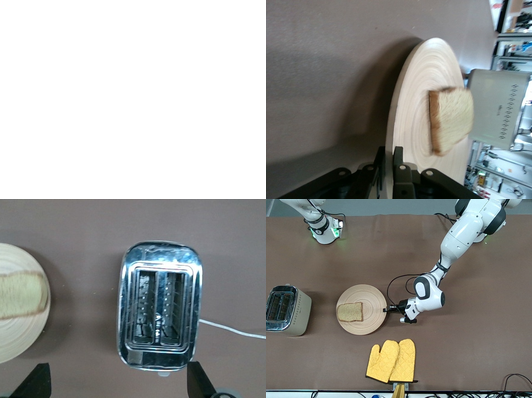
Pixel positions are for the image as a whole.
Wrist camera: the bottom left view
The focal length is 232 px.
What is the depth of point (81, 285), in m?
0.612
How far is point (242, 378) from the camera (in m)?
0.622
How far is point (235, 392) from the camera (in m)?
0.619
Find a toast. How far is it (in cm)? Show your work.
Pixel: (18, 295)
Endpoints: (16, 271), (22, 316)
Size in pixels = sqrt((22 - 16)^2 + (316 - 271)^2) = 45 px
Actual size: about 11.6 cm
Distance = focal length * actual size / size in pixels = 232 * 11.6 / 45 = 59.8 cm
